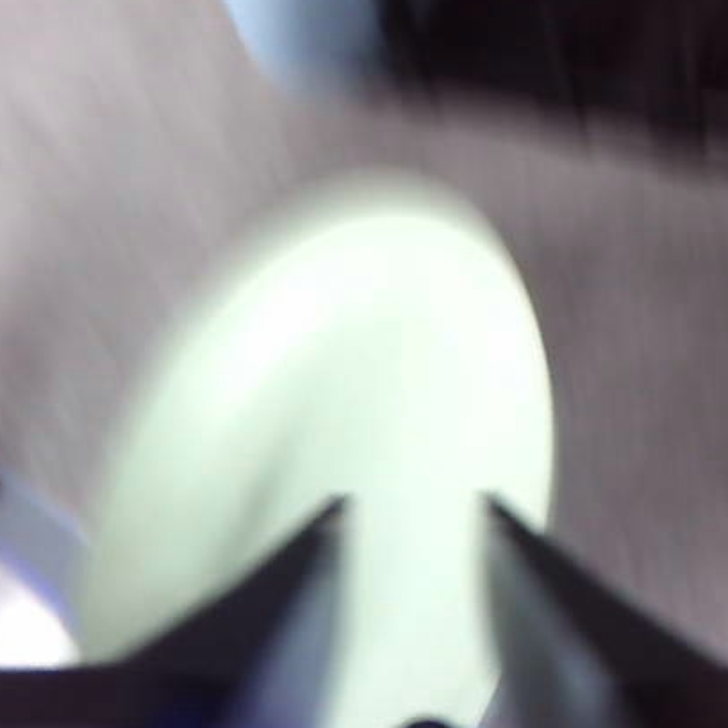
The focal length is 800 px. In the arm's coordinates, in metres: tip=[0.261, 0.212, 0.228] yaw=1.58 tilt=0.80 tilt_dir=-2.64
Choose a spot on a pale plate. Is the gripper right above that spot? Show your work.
Pale plate: pixel (348, 397)
Where the gripper would land: (656, 580)
Offset right in the picture: about -0.087 m
Offset up in the picture: about 0.062 m
Picture right, in the arm's axes = (cos(yaw), sin(yaw)) = (cos(1.58), sin(1.58)) = (-0.009, 1.000)
Picture up, in the arm's axes = (-sin(yaw), cos(yaw)) = (-1.000, -0.009)
Move = offset right * picture right + offset up * picture up = -0.087 * (-0.009, 1.000) + 0.062 * (-1.000, -0.009) = (-0.061, -0.088) m
New position = tip + move = (0.261, 0.212) + (-0.061, -0.088) = (0.200, 0.124) m
Distance to move = sqrt((-0.061)^2 + (-0.088)^2) = 0.107 m
Lined up (within 0.02 m)? 0.107 >= 0.02, so no
